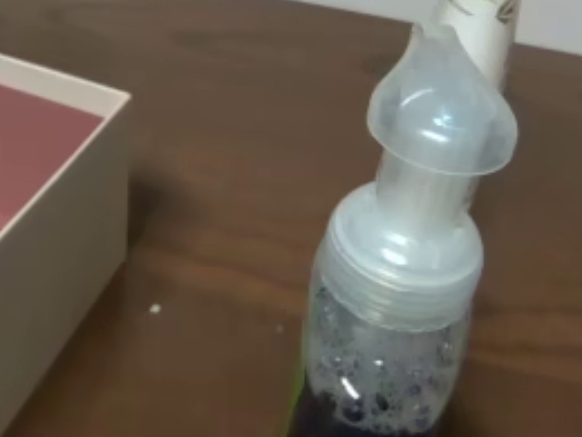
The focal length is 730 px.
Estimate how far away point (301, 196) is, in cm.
40.2
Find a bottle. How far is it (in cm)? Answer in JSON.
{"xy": [399, 254], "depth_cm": 17.0}
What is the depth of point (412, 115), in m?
0.160
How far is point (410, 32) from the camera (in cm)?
59.1
